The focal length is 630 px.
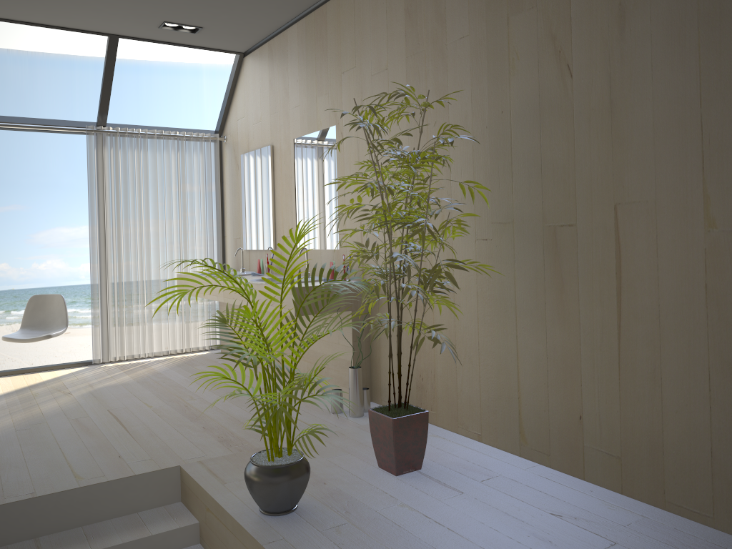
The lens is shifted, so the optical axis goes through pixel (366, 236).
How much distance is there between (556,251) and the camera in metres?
2.79

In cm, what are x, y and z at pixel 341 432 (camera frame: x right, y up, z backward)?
(-13, -107, -346)

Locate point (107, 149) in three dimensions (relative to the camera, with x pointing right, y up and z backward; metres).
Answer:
(-2.28, 0.77, -5.59)

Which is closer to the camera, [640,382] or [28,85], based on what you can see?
[640,382]

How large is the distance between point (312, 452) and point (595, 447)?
1.34m

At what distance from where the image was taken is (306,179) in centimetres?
478

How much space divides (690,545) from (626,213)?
1188 millimetres

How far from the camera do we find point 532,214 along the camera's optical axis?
2.91m

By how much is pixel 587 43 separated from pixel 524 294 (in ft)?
3.73

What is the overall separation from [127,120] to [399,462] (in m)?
14.3

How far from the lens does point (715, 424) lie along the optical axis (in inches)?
87.4

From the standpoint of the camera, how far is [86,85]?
14958 mm

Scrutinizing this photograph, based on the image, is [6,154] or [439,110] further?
[6,154]

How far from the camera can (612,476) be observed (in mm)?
2579

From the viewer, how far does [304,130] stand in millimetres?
4771

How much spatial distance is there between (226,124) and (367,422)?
3591mm

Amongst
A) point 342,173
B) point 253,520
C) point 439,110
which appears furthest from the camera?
point 342,173

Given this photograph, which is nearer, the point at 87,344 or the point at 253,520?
the point at 253,520

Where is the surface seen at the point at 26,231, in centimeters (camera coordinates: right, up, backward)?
(-771, 10, -1438)

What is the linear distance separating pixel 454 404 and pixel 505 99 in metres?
1.61

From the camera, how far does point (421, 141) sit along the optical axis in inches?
141

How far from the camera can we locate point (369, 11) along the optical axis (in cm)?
399

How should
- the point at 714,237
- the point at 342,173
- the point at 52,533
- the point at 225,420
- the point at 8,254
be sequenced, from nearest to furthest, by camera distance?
the point at 714,237
the point at 52,533
the point at 225,420
the point at 342,173
the point at 8,254
